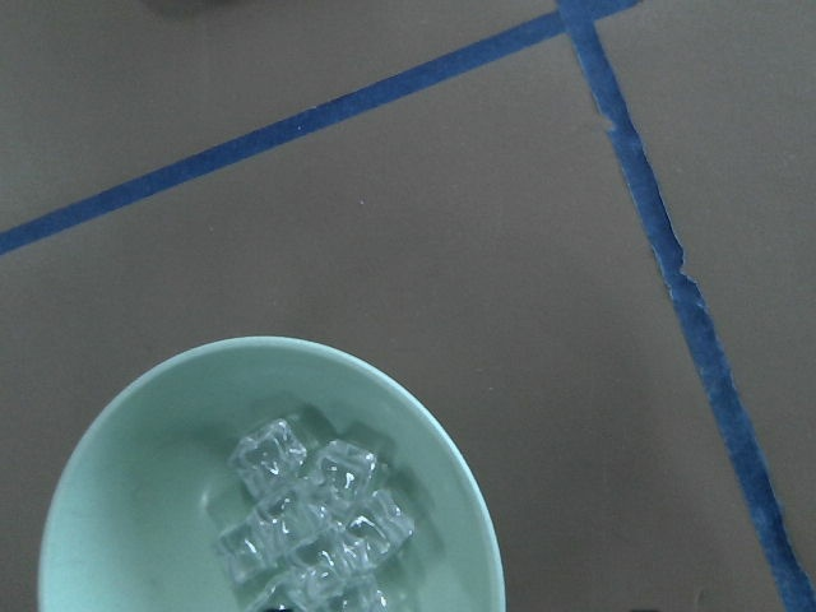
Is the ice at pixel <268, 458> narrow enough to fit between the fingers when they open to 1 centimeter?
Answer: no
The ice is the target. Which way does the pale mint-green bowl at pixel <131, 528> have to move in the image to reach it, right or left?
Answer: right
